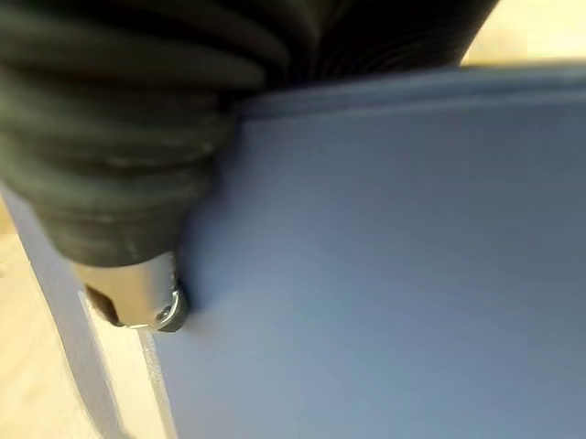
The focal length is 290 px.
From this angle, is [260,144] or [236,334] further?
[236,334]

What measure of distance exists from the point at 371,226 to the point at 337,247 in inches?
0.46

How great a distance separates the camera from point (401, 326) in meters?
0.086

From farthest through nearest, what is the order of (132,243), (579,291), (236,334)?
(236,334) > (132,243) > (579,291)

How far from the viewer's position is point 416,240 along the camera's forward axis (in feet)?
0.252

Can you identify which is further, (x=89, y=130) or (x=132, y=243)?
(x=132, y=243)

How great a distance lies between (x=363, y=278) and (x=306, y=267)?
0.058 feet

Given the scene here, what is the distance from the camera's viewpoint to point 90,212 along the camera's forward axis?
8.0cm

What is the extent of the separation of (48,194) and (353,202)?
0.272 ft

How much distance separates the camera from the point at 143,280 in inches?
3.96

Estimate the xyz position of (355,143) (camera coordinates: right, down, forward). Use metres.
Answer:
(0.020, -0.024, 0.076)

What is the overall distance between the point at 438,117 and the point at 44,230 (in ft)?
0.369

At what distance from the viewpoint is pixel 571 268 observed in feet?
0.214

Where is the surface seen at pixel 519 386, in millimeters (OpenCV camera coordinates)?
(66, 42, 78)

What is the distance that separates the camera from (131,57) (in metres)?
0.062

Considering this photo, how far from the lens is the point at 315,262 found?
90mm

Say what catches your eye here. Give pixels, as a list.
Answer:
- blue folder (395, 273)

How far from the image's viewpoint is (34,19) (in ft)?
0.160
